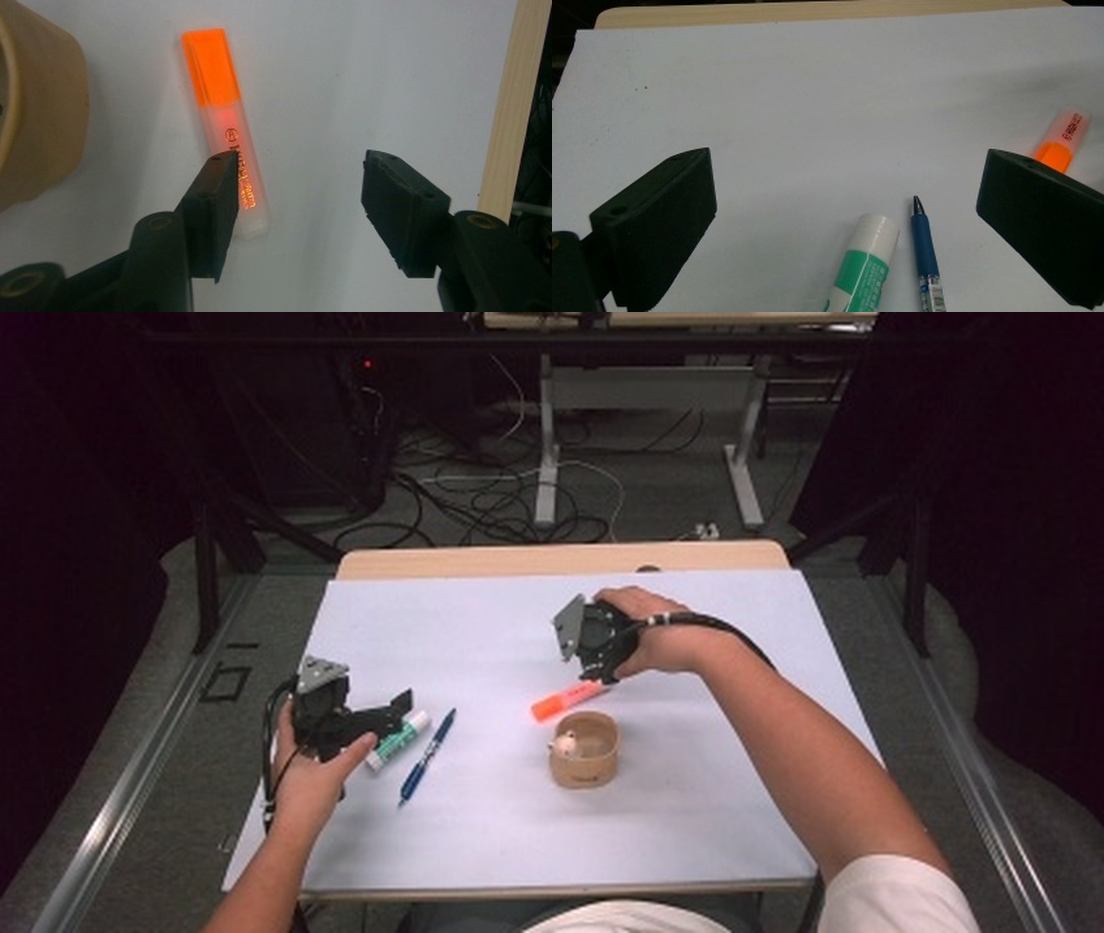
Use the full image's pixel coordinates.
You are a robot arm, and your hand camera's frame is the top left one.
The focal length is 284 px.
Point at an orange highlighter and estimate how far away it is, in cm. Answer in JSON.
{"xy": [224, 123], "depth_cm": 15.0}
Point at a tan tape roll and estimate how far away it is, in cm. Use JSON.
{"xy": [41, 117], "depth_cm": 8.1}
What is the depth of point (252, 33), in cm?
16.9
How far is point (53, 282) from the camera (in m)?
0.051
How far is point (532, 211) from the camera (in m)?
1.185
